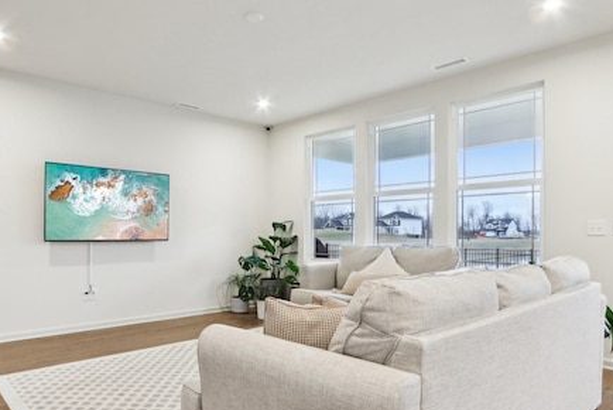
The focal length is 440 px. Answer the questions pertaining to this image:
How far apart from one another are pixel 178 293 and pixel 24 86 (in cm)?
275

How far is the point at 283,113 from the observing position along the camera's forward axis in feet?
18.8

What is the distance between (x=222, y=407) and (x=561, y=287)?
1689mm

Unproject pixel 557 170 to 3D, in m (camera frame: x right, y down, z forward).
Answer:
(2.05, -0.27, 3.92)

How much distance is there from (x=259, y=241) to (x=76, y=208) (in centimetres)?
255

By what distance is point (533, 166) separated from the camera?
4.19 m

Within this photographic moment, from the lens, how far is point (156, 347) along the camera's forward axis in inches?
148

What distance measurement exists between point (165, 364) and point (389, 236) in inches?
113

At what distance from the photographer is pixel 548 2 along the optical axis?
3211 mm

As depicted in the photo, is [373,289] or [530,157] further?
[530,157]

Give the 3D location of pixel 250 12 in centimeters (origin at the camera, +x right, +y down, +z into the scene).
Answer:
(-40, -134, 315)

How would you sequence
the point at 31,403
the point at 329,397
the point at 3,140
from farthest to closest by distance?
the point at 3,140, the point at 31,403, the point at 329,397

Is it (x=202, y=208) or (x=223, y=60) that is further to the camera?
(x=202, y=208)

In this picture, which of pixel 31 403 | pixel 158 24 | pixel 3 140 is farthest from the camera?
pixel 3 140

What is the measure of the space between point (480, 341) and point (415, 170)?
3.70 meters

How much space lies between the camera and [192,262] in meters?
5.35

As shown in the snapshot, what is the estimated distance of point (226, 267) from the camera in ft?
18.7

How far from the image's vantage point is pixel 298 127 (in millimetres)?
5974

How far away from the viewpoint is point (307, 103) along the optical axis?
210 inches

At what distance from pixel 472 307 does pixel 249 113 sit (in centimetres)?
466

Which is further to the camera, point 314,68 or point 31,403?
point 314,68

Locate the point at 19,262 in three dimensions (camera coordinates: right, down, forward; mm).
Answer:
(-2778, 549, 3948)

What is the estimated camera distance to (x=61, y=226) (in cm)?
416
